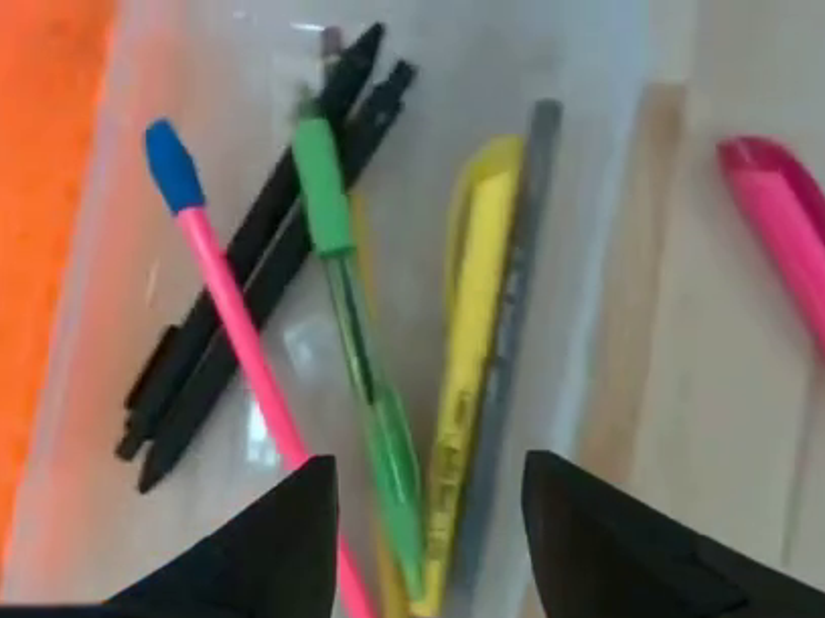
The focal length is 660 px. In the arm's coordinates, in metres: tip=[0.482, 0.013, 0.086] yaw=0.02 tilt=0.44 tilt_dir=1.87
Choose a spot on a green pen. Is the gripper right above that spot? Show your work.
Green pen: at (384, 422)
Where the gripper would land: (450, 460)
Offset right in the image ~ -0.018 m
Offset up in the image ~ 0.010 m
Image right, in the arm's axes = (cos(yaw), sin(yaw)) = (cos(0.02), sin(0.02)) = (1.000, 0.020)
Image up, in the arm's axes = (-sin(yaw), cos(yaw)) = (-0.020, 1.000)
Move = offset right * image right + offset up * image up = -0.018 * (1.000, 0.020) + 0.010 * (-0.020, 1.000) = (-0.018, 0.010) m
Goal = tip + move = (0.482, 0.013) + (-0.018, 0.010) = (0.464, 0.023) m
Length of the move = sqrt((-0.018)**2 + 0.010**2) = 0.021 m
Lined up (within 0.02 m)? 0.021 >= 0.02, so no
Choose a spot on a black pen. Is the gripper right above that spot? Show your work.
Black pen: at (380, 112)
Where the gripper would land: (450, 460)
Offset right in the image ~ -0.017 m
Offset up in the image ~ 0.094 m
Image right, in the arm's axes = (cos(yaw), sin(yaw)) = (cos(0.02), sin(0.02)) = (1.000, 0.020)
Image up, in the arm's axes = (-sin(yaw), cos(yaw)) = (-0.020, 1.000)
Move = offset right * image right + offset up * image up = -0.017 * (1.000, 0.020) + 0.094 * (-0.020, 1.000) = (-0.019, 0.094) m
Goal = tip + move = (0.482, 0.013) + (-0.019, 0.094) = (0.463, 0.107) m
Length of the move = sqrt((-0.019)**2 + 0.094**2) = 0.096 m
Lined up (within 0.02 m)? 0.096 >= 0.02, so no
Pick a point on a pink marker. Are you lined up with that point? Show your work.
Pink marker: at (781, 199)
Where the gripper would land: (450, 460)
Offset right in the image ~ 0.089 m
Offset up in the image ~ 0.069 m
Image right, in the arm's axes = (cos(yaw), sin(yaw)) = (cos(0.02), sin(0.02)) = (1.000, 0.020)
Image up, in the arm's axes = (-sin(yaw), cos(yaw)) = (-0.020, 1.000)
Move = offset right * image right + offset up * image up = 0.089 * (1.000, 0.020) + 0.069 * (-0.020, 1.000) = (0.088, 0.071) m
Goal = tip + move = (0.482, 0.013) + (0.088, 0.071) = (0.570, 0.084) m
Length of the move = sqrt(0.088**2 + 0.071**2) = 0.113 m
Lined up (within 0.02 m)? 0.113 >= 0.02, so no
